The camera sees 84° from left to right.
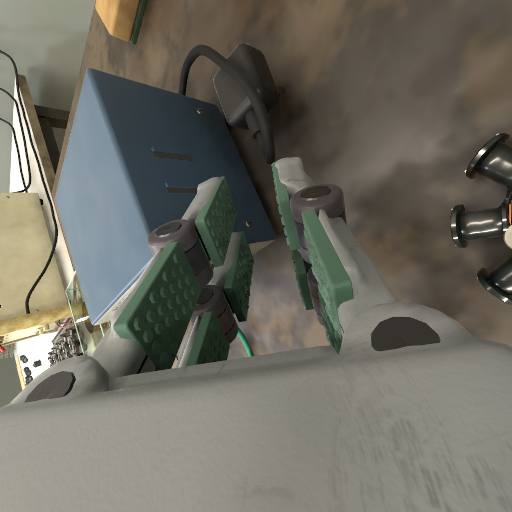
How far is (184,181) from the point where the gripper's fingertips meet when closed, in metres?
0.08

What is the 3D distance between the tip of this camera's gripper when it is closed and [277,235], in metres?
0.10

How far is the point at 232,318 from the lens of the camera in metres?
0.11

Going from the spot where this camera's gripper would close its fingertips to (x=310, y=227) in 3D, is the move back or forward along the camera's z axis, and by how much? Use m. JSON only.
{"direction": "back", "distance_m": 0.058}

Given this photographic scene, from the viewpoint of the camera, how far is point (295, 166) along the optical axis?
4.52 inches

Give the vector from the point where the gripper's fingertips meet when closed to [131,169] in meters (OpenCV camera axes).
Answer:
(-0.073, -0.039, 0.031)

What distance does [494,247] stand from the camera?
0.14m

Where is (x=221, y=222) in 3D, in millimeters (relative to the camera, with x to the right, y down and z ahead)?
(-14, -13, 111)

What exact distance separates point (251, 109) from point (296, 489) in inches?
7.59

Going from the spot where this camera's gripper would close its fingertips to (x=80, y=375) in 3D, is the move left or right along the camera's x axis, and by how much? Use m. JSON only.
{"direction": "left", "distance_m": 0.033}

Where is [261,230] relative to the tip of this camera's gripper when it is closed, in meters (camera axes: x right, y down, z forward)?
(0.002, -0.009, 0.081)

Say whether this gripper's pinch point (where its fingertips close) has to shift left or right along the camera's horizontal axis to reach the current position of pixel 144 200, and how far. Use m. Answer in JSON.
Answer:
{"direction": "left", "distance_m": 0.064}

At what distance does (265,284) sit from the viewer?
248 millimetres

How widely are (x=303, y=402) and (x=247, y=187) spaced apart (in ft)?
0.66

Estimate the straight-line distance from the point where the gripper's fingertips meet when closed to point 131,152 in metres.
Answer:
0.10

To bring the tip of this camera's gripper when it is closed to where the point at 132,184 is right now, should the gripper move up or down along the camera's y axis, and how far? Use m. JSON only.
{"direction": "up", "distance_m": 0.030}

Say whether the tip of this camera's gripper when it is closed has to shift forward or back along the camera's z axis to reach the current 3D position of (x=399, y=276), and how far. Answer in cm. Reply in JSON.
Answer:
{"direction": "forward", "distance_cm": 4.1}

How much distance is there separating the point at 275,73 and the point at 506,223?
0.18 meters

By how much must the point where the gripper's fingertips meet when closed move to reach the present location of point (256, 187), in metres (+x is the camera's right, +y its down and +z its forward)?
(-0.002, -0.048, 0.109)

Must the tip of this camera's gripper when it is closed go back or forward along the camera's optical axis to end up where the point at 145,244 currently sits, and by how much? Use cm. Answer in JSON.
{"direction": "forward", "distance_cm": 2.3}
